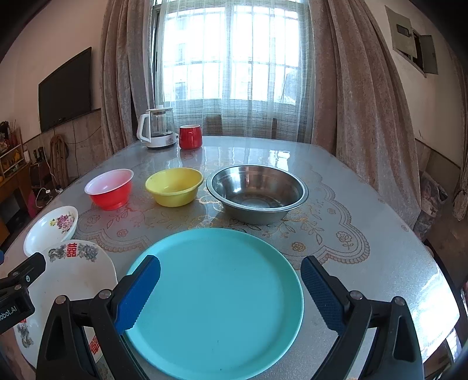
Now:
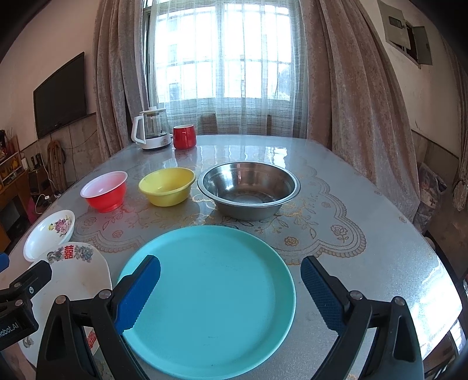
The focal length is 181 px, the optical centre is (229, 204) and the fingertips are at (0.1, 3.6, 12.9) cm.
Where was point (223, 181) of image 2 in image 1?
[231, 184]
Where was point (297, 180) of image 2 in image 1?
[306, 187]
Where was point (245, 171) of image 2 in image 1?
[253, 175]
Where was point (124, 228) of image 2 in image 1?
[129, 227]
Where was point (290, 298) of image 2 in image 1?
[298, 303]
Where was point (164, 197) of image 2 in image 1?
[170, 197]
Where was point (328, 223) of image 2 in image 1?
[334, 229]
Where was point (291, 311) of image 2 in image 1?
[299, 316]
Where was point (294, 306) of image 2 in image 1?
[302, 312]
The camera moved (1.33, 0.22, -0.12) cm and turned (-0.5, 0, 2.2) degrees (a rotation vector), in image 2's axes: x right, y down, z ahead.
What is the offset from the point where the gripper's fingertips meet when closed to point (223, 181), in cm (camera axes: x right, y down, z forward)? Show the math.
In image 1: (231, 184)
Lens distortion: small
Corrected for the turn = (231, 184) rotated by (0.5, 0, -2.2) degrees = (230, 182)
Parallax in x = 230 - 223 = 7 px, too small to triangulate
Depth ~ 35.1 cm
Right of the camera = (x - centre x) * depth / focal length = (223 - 229) * 35.1 / 181 = -1.2 cm
Down from the camera = (y - centre y) * depth / focal length = (181 - 204) * 35.1 / 181 = -4.5 cm
From the fingertips = (right, down, depth) - fingertips = (-1.2, -4.5, 35.1) - (0.1, 3.6, 12.9) = (-1.3, -8.1, 22.2) cm
Would closing now pinch that exact spot? no
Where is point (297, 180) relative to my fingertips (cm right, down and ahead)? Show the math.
In image 1: (306, 187)
Lens distortion: small
Corrected for the turn = (306, 187) rotated by (0.5, 0, -2.2) degrees = (305, 182)
Parallax in x = 305 - 297 = 8 px, too small to triangulate
Depth ~ 30.4 cm
Right of the camera ~ 12.1 cm
Down from the camera ~ -4.2 cm
From the fingertips = (right, down, depth) - fingertips = (12.1, -4.2, 30.4) - (0.1, 3.6, 12.9) = (12.0, -7.8, 17.5) cm
Would closing now pinch that exact spot? no
